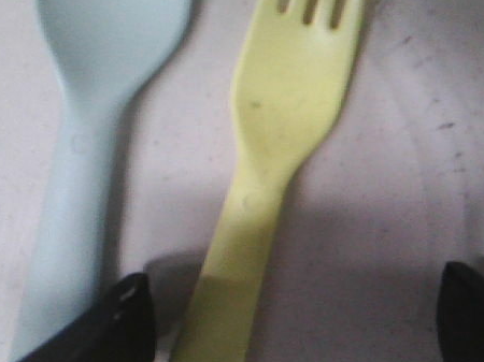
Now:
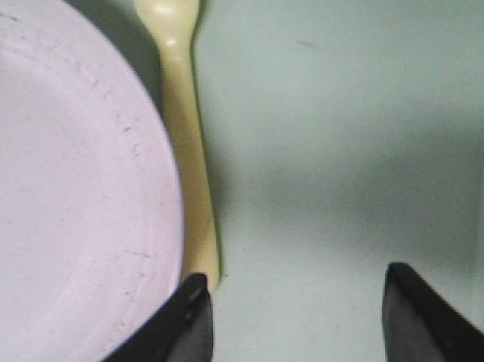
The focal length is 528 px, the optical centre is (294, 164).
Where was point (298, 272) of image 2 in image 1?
out of view
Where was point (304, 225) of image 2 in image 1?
out of view
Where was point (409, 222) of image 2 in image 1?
out of view
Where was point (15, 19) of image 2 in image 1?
out of view
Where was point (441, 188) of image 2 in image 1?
out of view
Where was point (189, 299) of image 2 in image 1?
on the gripper
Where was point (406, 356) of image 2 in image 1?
on the gripper
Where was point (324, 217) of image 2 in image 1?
out of view
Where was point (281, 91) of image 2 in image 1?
out of view
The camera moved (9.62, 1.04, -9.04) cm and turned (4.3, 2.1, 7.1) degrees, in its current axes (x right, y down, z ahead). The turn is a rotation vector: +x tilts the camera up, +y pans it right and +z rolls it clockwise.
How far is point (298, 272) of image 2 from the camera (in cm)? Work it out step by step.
In image 1: out of view, so can't triangulate
Depth by eye: about 21.5 cm
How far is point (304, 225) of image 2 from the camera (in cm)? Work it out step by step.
In image 1: out of view, so can't triangulate
Depth by eye: about 21.5 cm
